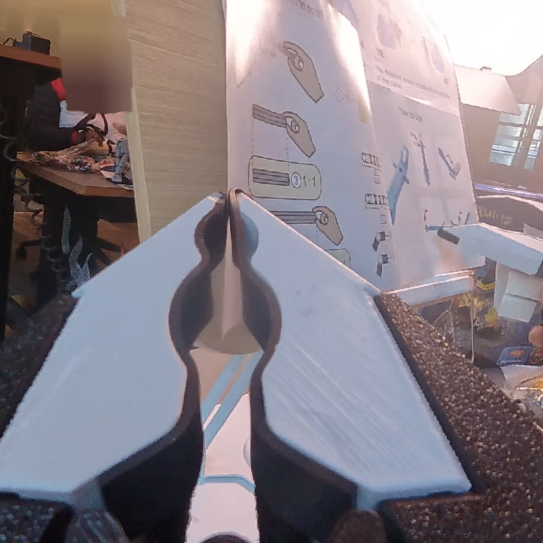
Question: Please report the distance between the lens and the spot at (46, 406). [centimetres]
Answer: approx. 7.3 centimetres

Question: how far apart the spot at (172, 467) and the spot at (317, 344)
[centimetres]
Answer: approx. 3.1 centimetres

Question: Tell me which of the spot at (172, 467) and the spot at (287, 308) is more distant from the lens.
Answer: the spot at (287, 308)

Question: Guess how far the spot at (317, 344) is from the lens. [centimetres]
Answer: approx. 8.7 centimetres

Question: the camera and the spot at (43, 375) more than 5.9 centimetres apart?
Answer: yes

